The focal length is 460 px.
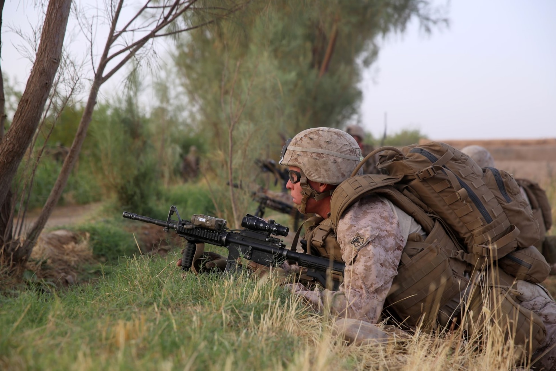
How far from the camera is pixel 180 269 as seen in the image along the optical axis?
309 centimetres

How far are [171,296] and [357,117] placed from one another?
507 inches

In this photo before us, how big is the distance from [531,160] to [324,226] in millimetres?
11397

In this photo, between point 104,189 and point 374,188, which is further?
point 104,189

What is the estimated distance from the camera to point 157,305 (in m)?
2.34

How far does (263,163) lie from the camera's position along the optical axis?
22.7ft

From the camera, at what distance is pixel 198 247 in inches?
120

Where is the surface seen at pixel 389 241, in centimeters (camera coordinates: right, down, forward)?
(62, 31, 254)

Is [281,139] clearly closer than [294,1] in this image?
No

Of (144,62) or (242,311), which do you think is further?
(144,62)

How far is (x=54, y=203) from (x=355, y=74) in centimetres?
1315

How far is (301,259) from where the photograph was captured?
2895mm

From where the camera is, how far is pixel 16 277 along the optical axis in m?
3.91

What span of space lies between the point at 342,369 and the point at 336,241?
996 mm

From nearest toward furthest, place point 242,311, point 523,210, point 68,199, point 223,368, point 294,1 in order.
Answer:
point 223,368 → point 242,311 → point 523,210 → point 294,1 → point 68,199

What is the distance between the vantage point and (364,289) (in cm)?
247

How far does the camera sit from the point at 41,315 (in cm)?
222

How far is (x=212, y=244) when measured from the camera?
3.09m

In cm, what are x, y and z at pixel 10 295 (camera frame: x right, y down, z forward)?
(-155, 63, 264)

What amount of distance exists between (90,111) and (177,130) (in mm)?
10924

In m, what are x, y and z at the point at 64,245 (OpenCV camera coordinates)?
(-2.61, 0.73, 5.57)

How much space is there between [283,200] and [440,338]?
4419 mm

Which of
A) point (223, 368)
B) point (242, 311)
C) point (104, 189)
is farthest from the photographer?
point (104, 189)
